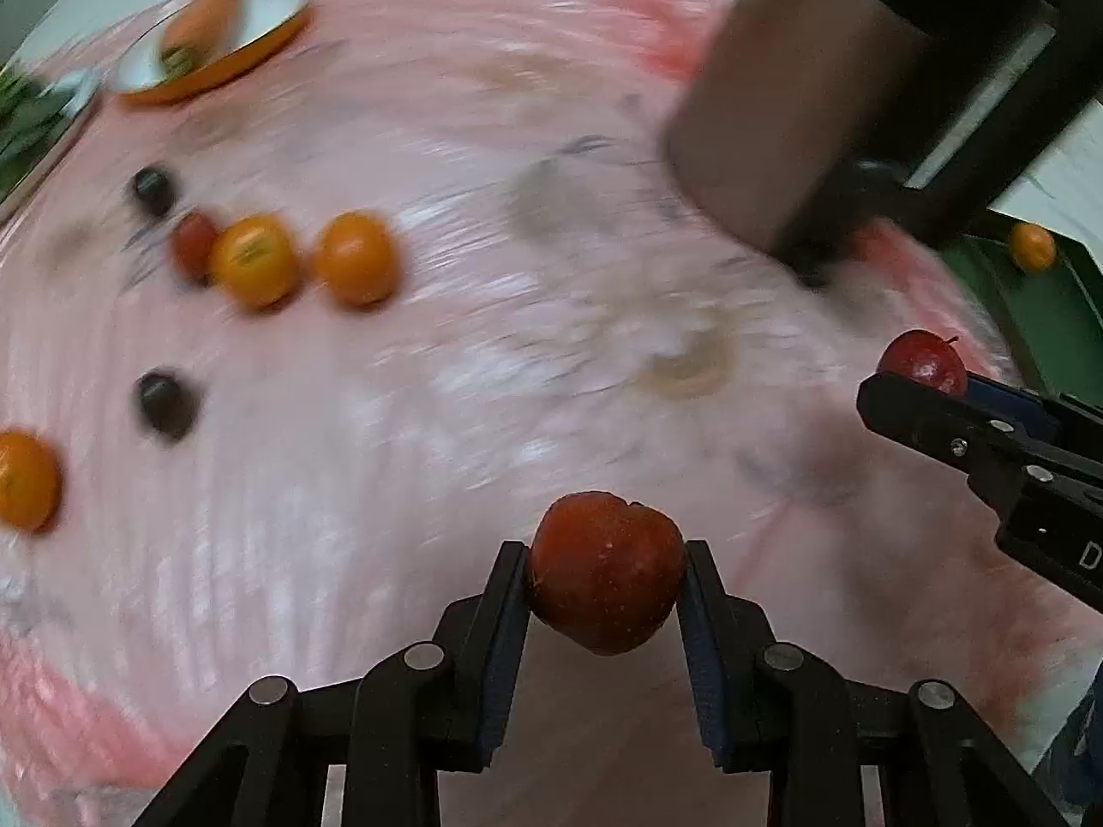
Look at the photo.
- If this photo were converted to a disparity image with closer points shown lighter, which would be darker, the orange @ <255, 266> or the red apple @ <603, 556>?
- the orange
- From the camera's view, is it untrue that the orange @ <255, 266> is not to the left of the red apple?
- yes
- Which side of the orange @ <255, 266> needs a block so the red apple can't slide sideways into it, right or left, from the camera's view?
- right
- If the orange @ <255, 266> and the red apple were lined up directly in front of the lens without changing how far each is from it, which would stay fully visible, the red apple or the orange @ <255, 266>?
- the red apple
